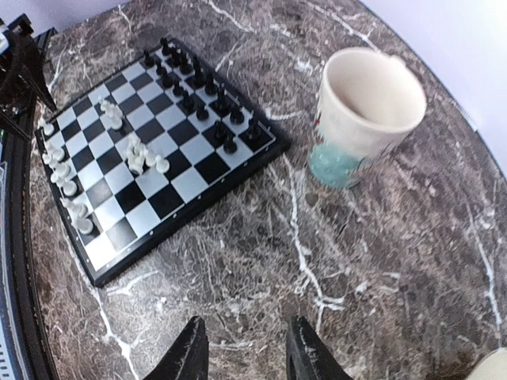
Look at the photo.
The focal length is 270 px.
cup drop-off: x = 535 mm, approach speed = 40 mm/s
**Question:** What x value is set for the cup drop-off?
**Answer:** 535 mm

**Question:** fingertips—the board at (199, 186) distance? Measure in inches. Leave out the unit.
**Answer:** 9

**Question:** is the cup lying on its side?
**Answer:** No, it's upright

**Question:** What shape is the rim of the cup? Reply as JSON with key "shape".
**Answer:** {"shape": "round"}

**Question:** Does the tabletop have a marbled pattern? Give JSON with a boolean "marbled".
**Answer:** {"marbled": true}

